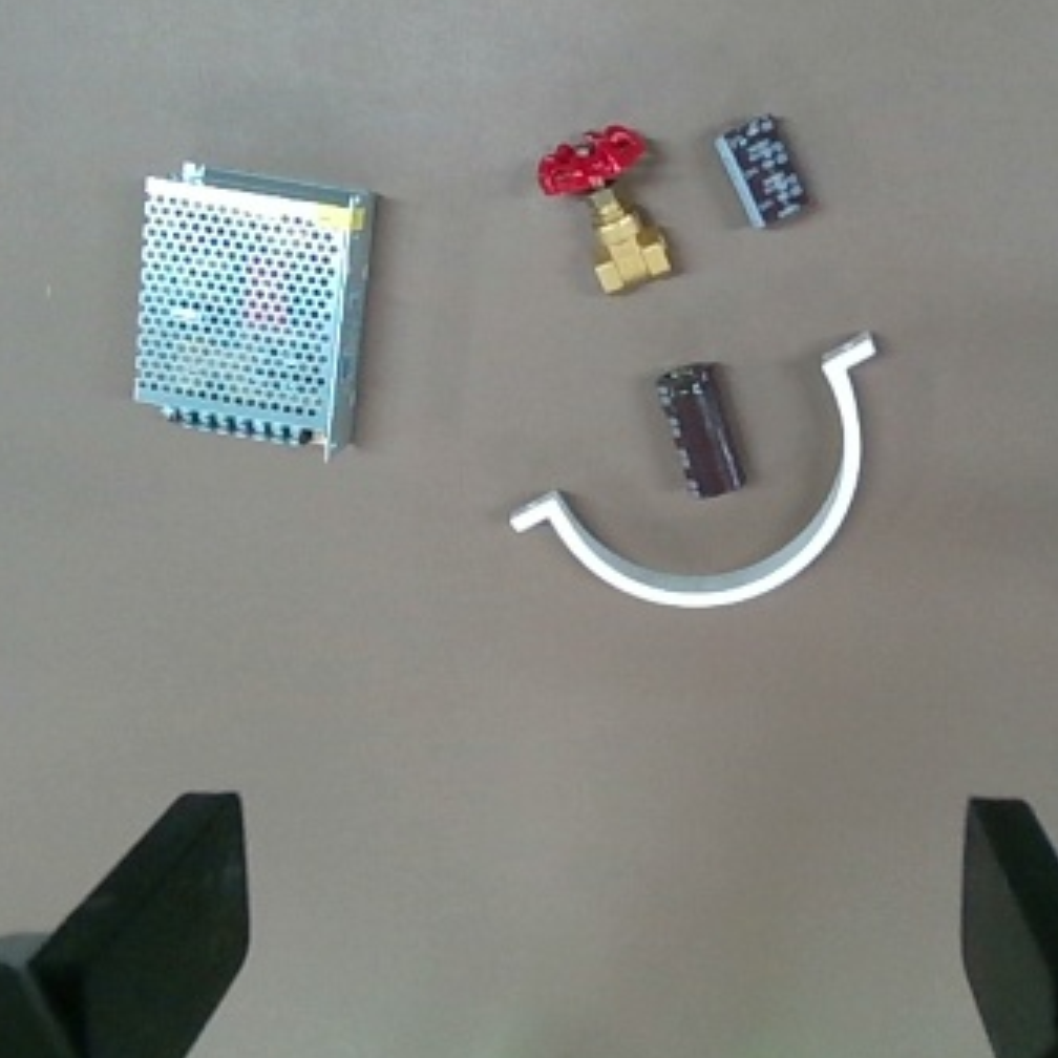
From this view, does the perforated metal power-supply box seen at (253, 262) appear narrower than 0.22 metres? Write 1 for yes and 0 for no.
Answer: 1
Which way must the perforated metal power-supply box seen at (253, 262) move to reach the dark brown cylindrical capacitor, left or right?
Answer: right
